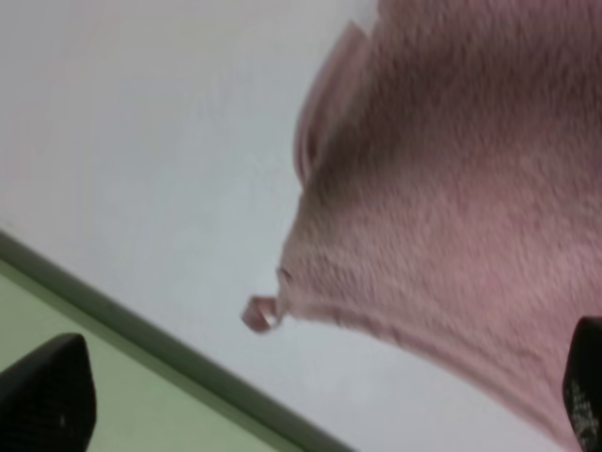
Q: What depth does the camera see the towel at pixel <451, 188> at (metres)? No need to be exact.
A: Close to 0.18 m.
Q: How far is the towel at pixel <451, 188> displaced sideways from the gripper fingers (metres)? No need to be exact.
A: It's 0.04 m right.
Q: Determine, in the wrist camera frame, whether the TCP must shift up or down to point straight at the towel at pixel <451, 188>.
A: Shift up.
